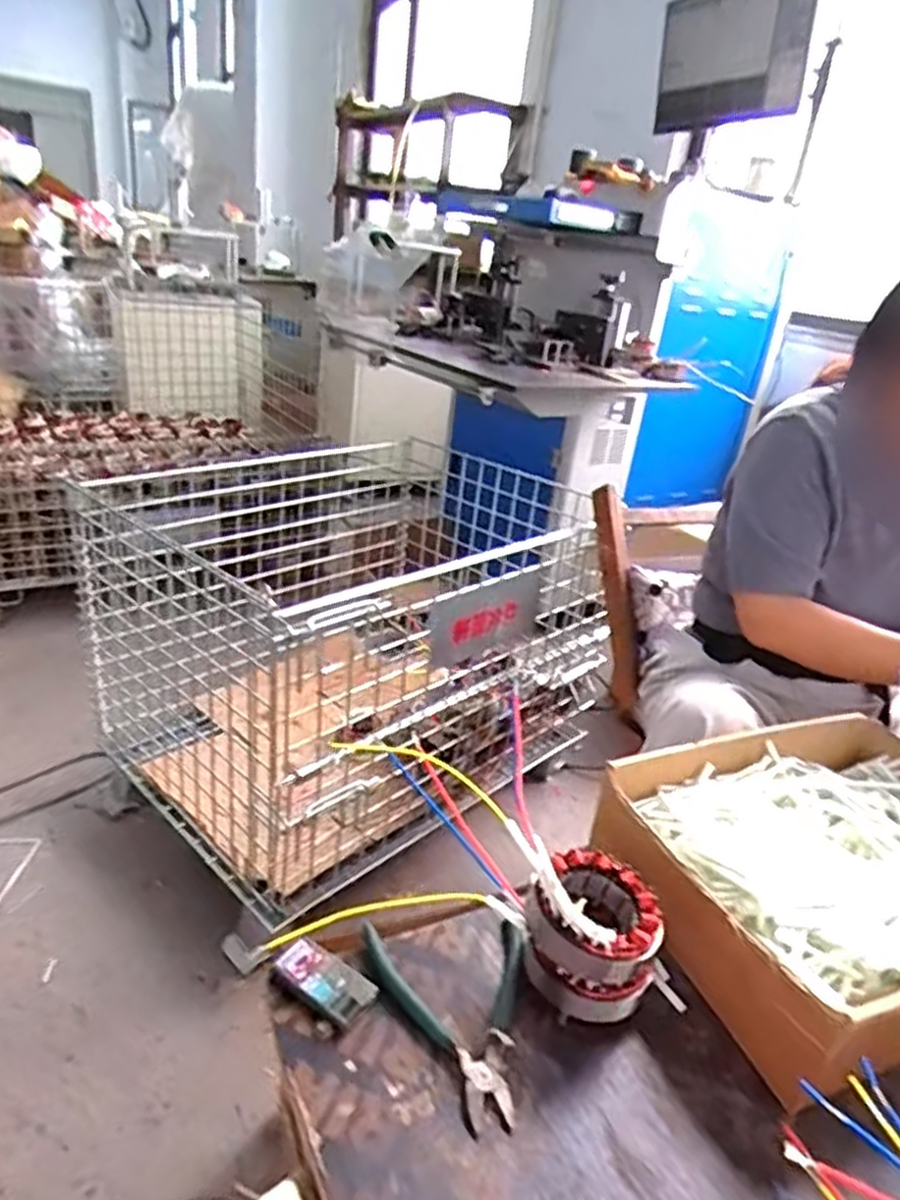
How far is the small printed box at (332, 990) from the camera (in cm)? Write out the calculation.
Edge pixels: (282, 952), (364, 1012)
Physical size across the view ≈ 6.7 cm
Apparent size = √((364 − 282)² + (1012 − 952)²) = 102 px
Focal length ≈ 750 px
Depth = focal length × physical size ÷ apparent size = 750 × 6.7 ÷ 102 = 49.3 cm
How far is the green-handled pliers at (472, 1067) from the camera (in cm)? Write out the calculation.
Edge pixels: (508, 922), (508, 1133)
Physical size across the view ≈ 14.0 cm
Apparent size = 1133 − 922 = 211 px
Depth = focal length × physical size ÷ apparent size = 750 × 14.0 ÷ 211 = 49.8 cm
